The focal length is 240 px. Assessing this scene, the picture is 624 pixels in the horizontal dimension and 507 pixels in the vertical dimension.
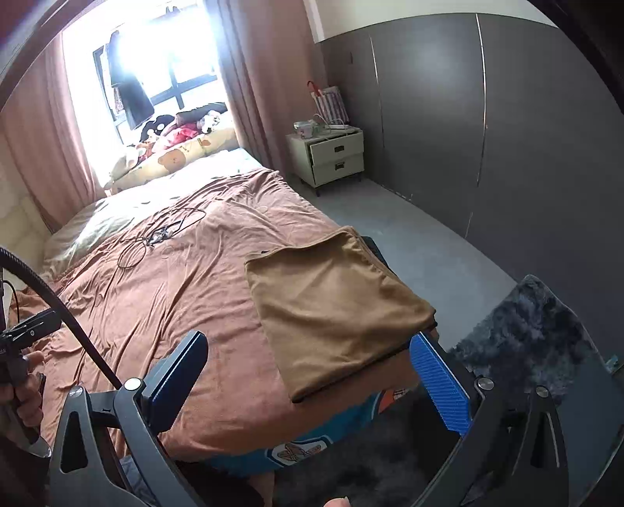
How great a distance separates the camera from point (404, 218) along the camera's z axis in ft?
4.574

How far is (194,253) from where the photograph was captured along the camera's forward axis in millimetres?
689

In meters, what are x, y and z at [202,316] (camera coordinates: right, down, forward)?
(-0.243, 0.120, 0.498)

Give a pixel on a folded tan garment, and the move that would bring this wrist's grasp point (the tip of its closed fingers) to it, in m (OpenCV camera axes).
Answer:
[335,312], offset (0.042, 0.048, 0.282)

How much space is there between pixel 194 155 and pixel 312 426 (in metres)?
1.859

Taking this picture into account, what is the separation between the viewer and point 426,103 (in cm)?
104.2

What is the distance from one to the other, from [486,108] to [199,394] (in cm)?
146.6

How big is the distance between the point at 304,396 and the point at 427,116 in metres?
1.458

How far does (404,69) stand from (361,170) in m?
0.900

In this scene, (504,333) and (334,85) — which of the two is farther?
(334,85)

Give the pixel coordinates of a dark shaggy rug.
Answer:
[538, 324]

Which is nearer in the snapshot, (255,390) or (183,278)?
(255,390)

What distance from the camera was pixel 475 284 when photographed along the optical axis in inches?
36.23

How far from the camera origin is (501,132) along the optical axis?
0.744m

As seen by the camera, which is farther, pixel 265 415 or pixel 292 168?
pixel 292 168

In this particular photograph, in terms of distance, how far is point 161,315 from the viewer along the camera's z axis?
52.8 centimetres

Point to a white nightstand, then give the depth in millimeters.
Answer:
(332, 156), 1610 millimeters

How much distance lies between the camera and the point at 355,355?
34.5 cm

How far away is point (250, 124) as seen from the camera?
1586mm

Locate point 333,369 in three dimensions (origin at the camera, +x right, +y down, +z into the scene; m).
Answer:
(0.033, 0.157, 0.337)
